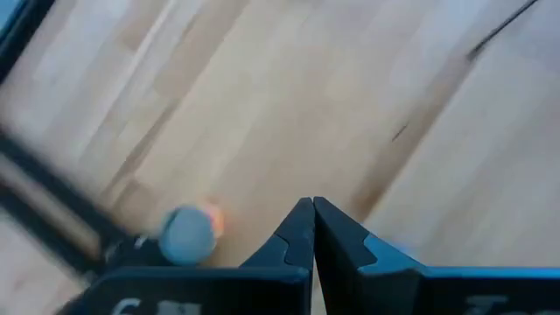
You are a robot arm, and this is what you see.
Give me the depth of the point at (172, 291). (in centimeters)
approximately 3.6 cm
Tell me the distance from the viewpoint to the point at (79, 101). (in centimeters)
approximately 37.7 cm
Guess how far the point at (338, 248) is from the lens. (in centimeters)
approximately 6.8 cm
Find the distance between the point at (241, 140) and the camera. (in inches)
approximately 13.4 in
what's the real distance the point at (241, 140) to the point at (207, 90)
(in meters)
approximately 0.077 m
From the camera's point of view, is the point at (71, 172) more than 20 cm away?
yep
